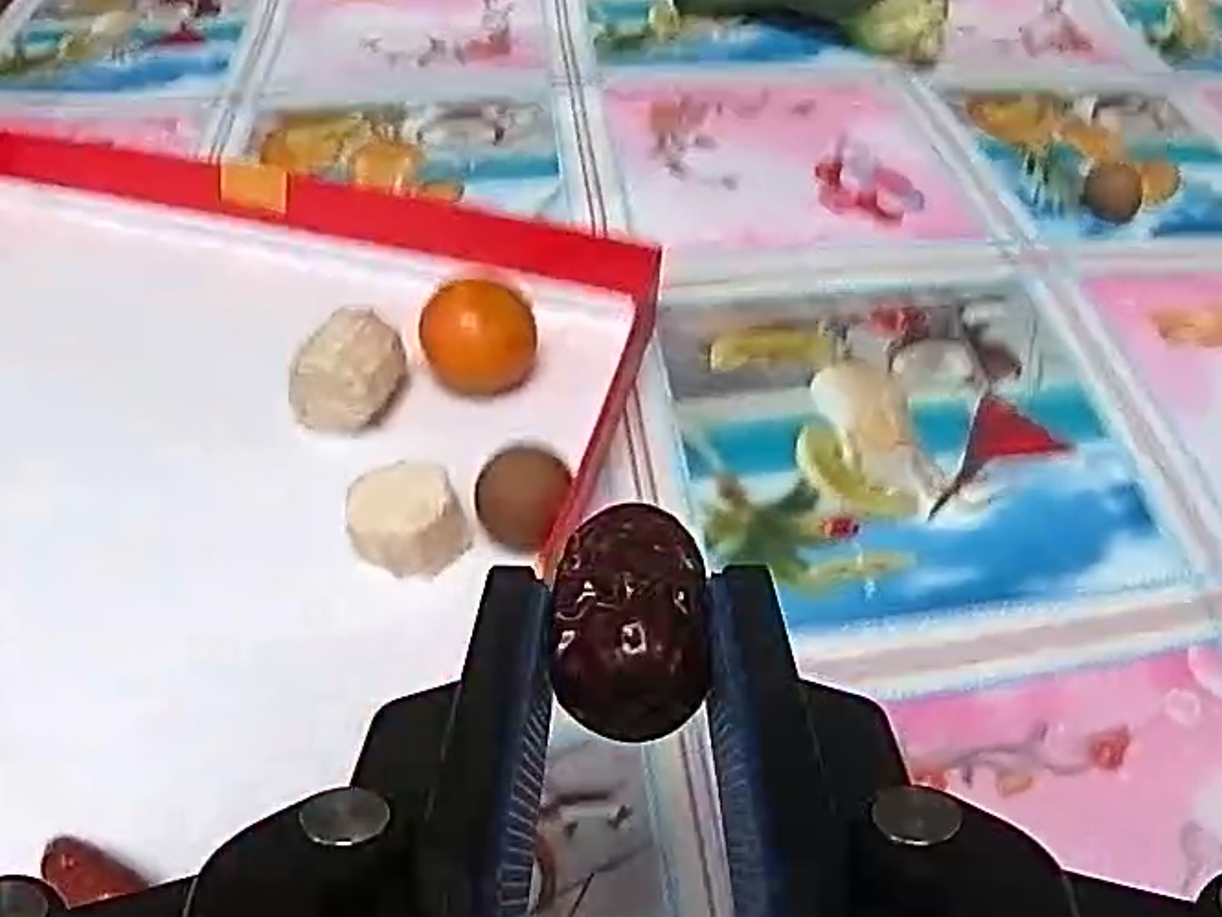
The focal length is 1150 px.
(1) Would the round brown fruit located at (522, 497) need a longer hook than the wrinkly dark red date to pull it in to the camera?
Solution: yes
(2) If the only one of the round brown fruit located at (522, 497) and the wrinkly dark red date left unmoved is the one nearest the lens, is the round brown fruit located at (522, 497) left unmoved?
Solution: no
